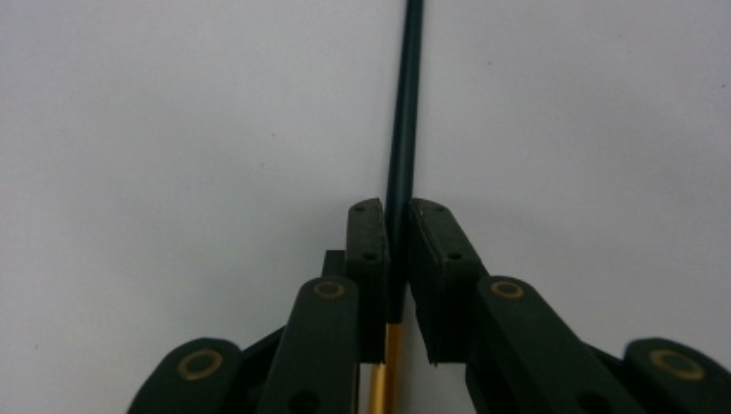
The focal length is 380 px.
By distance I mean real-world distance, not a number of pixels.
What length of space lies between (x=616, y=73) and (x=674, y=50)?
0.019 meters

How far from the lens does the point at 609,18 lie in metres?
0.114

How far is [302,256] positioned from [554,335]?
72mm

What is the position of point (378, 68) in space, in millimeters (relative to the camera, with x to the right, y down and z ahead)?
(4, -42, 114)

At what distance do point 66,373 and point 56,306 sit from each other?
0.020m

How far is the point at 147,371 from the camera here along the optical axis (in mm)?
108

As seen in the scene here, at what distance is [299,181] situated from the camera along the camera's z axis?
0.112m

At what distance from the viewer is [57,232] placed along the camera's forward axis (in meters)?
0.112

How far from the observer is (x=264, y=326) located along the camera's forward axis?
10.8 centimetres

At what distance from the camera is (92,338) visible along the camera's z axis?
0.357 ft

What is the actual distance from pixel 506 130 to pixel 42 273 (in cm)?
14.5

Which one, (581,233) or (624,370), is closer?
(624,370)

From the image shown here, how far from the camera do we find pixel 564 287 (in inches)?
4.25

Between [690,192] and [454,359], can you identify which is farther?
[690,192]

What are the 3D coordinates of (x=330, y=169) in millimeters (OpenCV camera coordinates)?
(-10, -11, 112)

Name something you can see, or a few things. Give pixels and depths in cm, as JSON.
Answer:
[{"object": "thin dark stick", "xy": [406, 111], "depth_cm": 11.2}]

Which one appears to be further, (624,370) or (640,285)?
(640,285)

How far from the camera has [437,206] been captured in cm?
8.9
